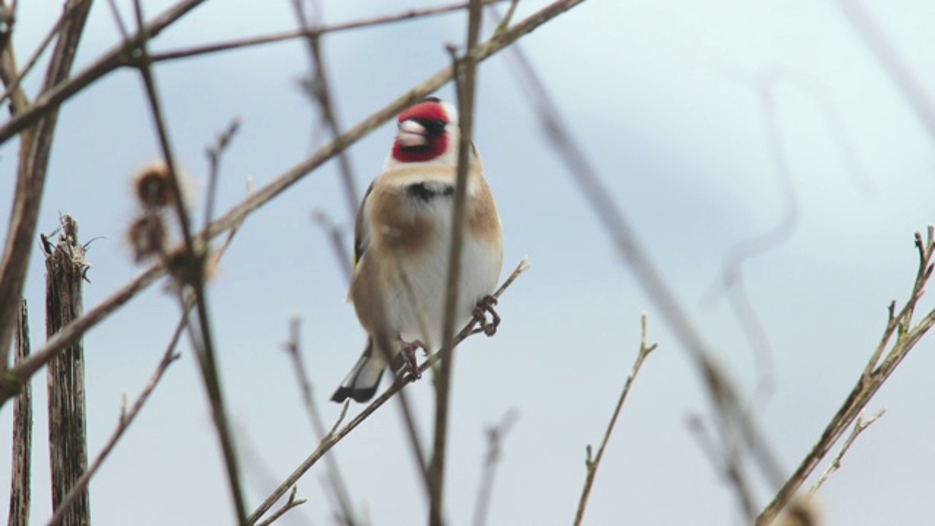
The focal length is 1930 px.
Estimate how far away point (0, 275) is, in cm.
39.2
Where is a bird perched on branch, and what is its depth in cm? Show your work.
Location: (420, 247)
Edge pixels: (367, 399), (449, 104)
Span in pixels = √((449 - 367)² + (399 - 104)²) = 306 px
True span ≈ 11.0 cm
Depth = focal length · true span / span in pixels = 1930 · 11.0 / 306 = 69.4 cm
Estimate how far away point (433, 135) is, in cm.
71.9
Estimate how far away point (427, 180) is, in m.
0.696
